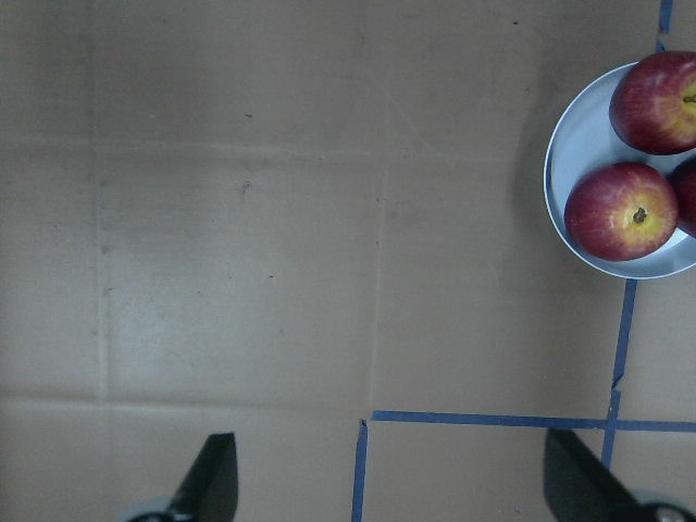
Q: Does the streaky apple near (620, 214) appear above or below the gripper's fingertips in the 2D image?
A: Above.
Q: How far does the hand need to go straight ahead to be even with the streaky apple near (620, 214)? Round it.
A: 23 centimetres.
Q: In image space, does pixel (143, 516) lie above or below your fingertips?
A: Below.
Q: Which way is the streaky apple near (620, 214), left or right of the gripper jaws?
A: Right.
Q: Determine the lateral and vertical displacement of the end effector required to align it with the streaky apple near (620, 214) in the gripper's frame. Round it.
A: Right: 19 centimetres, then up: 7 centimetres.
